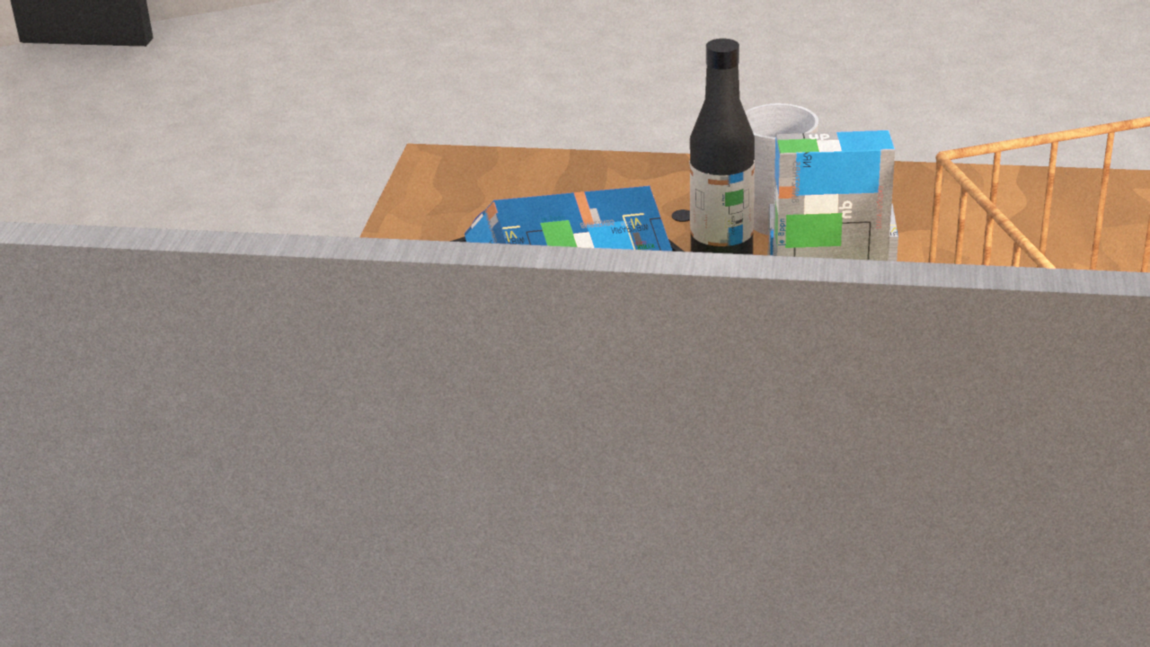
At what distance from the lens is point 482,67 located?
4.278 meters

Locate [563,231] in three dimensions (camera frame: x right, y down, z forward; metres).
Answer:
(-0.010, -0.080, 1.538)

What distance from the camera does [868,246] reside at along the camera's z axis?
5.079 feet

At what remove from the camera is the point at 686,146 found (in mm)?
3894

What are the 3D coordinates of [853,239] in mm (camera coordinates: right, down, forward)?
(242, -73, 1544)

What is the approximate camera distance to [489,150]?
1.942 meters

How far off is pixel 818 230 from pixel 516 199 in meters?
0.263

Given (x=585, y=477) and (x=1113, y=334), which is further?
(x=585, y=477)

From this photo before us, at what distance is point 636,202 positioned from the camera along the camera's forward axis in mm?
1586

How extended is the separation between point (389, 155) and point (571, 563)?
3.080 metres

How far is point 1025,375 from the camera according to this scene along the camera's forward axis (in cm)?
80.0

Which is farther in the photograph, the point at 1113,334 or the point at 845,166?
the point at 845,166

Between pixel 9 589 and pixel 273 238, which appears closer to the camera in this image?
pixel 273 238

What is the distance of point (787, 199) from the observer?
1523mm

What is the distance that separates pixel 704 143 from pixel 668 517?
2.599 ft

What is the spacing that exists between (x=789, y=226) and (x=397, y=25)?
3.115 metres

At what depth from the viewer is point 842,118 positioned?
3975 millimetres
